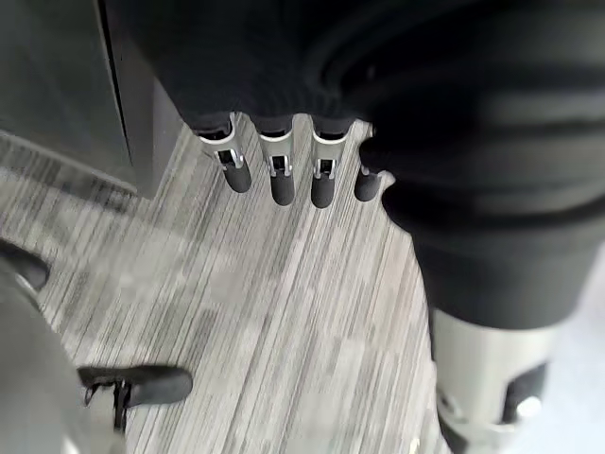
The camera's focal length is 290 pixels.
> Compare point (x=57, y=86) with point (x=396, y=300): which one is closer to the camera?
point (x=57, y=86)
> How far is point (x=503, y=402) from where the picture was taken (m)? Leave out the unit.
0.087
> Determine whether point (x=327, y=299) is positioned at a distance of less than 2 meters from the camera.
yes
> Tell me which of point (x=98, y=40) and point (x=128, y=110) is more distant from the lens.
point (x=128, y=110)
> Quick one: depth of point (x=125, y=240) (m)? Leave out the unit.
0.502
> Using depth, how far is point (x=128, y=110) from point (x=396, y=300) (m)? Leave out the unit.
0.749
